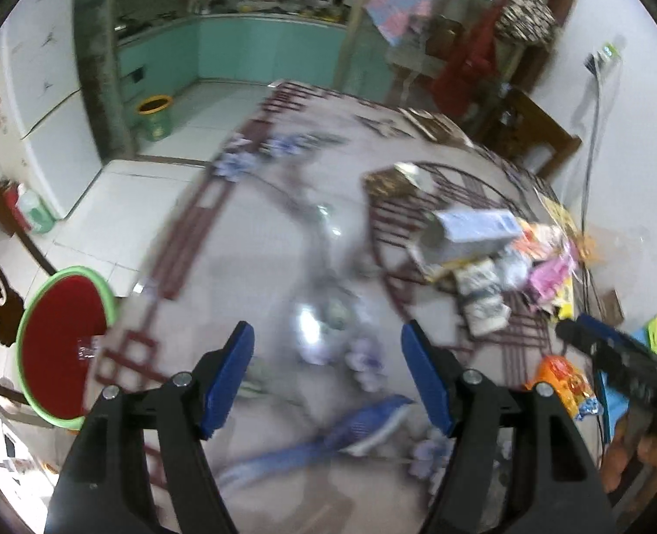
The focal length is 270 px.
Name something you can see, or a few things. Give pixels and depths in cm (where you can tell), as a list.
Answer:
- red bucket [55, 349]
- table [253, 262]: 27.1 cm

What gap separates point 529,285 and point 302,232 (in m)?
0.33

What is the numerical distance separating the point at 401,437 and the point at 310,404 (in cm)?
9.2

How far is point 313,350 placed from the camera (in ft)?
0.78

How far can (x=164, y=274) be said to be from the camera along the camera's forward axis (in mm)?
240

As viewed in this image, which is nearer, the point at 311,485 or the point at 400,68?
the point at 311,485

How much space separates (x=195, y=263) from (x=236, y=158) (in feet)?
0.60

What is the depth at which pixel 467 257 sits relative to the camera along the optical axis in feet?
0.90

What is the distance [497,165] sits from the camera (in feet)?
1.85

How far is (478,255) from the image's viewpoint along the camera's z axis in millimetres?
278

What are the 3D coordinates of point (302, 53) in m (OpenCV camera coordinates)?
(-0.237, -1.890, 1.814)

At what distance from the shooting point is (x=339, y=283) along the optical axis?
11.05 inches

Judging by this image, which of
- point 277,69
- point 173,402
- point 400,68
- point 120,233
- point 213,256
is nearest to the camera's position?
point 173,402

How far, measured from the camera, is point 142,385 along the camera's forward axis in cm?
17.9

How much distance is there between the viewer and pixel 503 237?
0.851 feet

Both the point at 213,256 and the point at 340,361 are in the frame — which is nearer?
the point at 340,361

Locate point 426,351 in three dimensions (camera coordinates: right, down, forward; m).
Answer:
(0.037, 0.032, 0.093)

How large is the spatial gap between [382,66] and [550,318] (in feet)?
3.62
